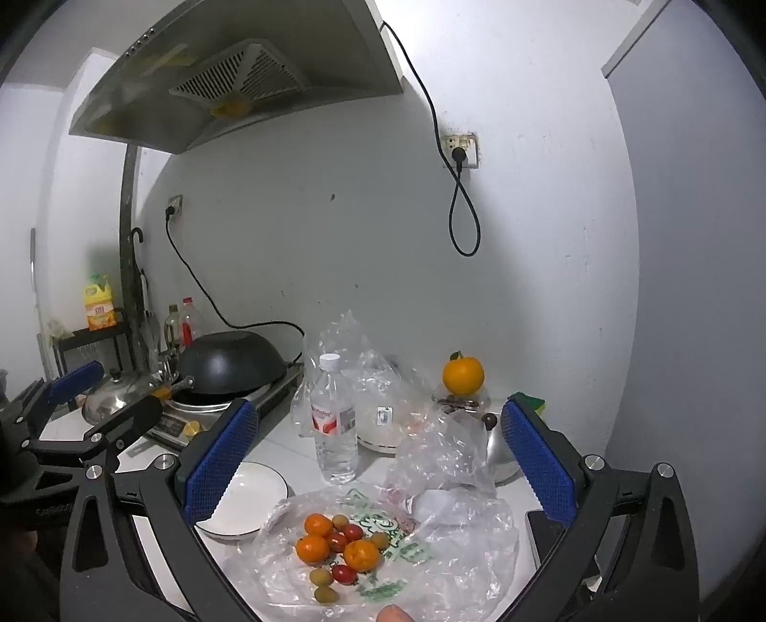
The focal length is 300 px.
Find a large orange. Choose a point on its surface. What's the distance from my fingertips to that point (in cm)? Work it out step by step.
Where the fingertips would meet: at (381, 393), depth ≈ 12.9 cm
Large orange: at (461, 376), depth ≈ 61.1 cm
Forward = object depth - fingertip depth = 61.1 - 12.9 = 48.2 cm
Right of the fingertips ≈ 17.8 cm
Down from the fingertips ≈ 10.2 cm
Total distance = √(forward² + right² + down²) = √(48.2² + 17.8² + 10.2²) = 52.4 cm
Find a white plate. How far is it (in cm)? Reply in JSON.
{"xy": [256, 486], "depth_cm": 40.4}
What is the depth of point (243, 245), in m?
0.82
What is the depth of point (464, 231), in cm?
66.6
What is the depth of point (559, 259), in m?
0.62
